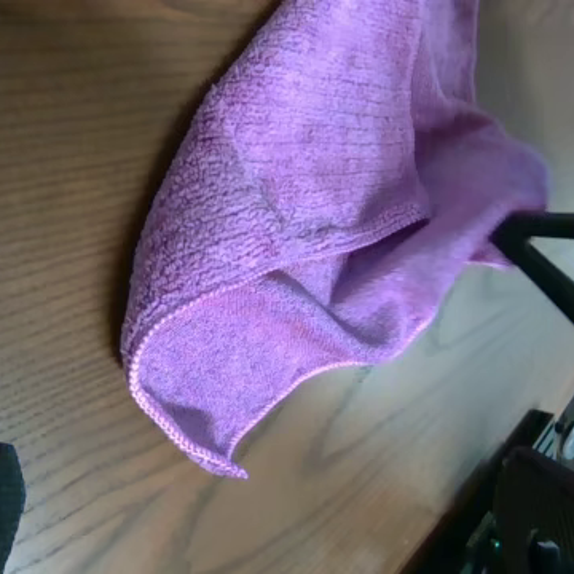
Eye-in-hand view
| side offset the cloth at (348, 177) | right: 4.7 cm |
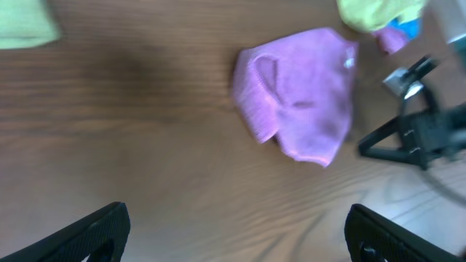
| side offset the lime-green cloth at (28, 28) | left: 20.5 cm |
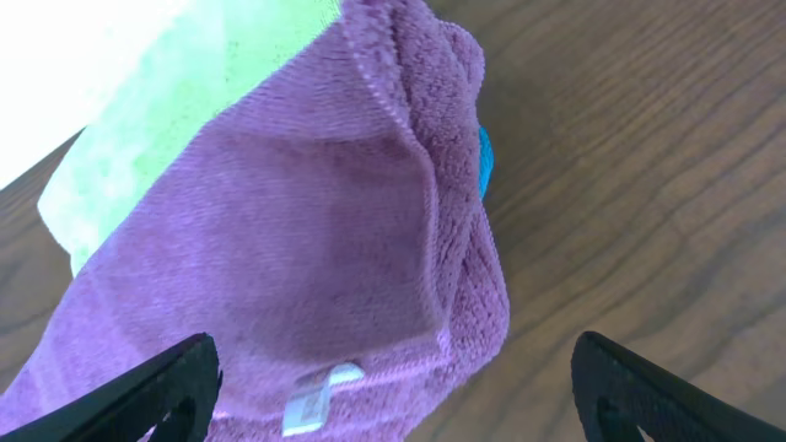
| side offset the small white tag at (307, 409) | left: 2.8 cm |
